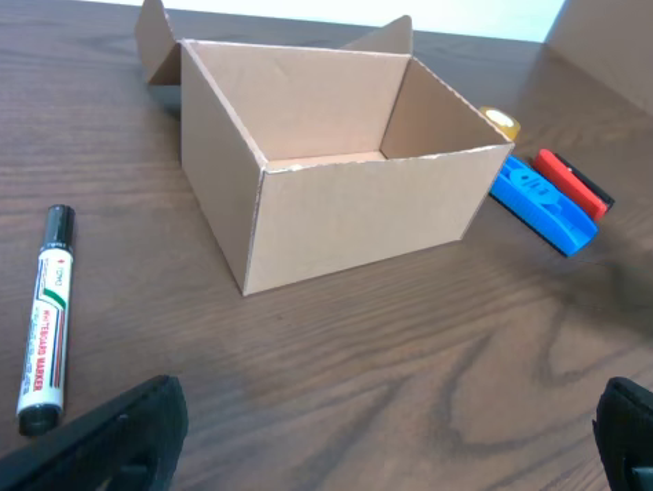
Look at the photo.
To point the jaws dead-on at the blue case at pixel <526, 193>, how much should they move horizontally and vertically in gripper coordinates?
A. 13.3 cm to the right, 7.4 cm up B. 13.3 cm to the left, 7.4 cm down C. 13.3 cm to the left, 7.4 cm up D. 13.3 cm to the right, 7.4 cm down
D.
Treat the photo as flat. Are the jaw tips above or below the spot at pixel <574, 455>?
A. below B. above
B.
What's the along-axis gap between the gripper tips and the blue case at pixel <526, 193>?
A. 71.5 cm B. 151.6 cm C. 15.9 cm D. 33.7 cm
D.
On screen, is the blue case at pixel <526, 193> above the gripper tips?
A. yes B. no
A.
